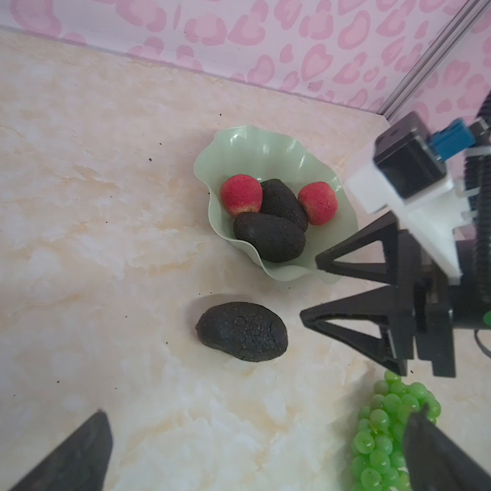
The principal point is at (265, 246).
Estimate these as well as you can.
Determine the vector, in meters, from the camera's origin to the dark avocado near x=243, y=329, with components along x forward, y left, z up.
(0.298, 0.012, -0.071)
